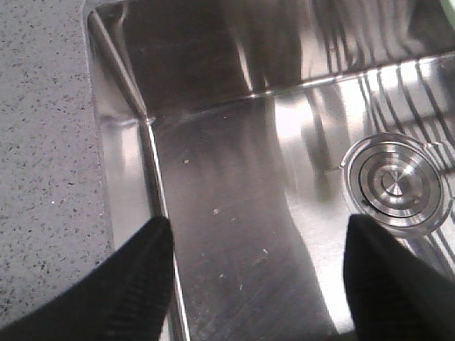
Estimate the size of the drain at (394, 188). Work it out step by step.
Actual size ≈ 12.9 cm
Edges: (365, 139), (422, 233)
Size in the image = √((422 − 365)² + (233 − 139)²) = 110 px
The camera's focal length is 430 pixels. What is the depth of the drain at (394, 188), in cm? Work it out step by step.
Distance from the camera = focal length × actual size / size in the image = 430 × 12.9 / 110 = 50.4 cm
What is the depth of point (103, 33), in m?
0.354
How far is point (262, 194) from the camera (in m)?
0.505
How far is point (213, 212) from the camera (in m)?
0.492
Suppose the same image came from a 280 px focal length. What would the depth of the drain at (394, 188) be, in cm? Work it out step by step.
Distance from the camera = focal length × actual size / size in the image = 280 × 12.9 / 110 = 32.8 cm
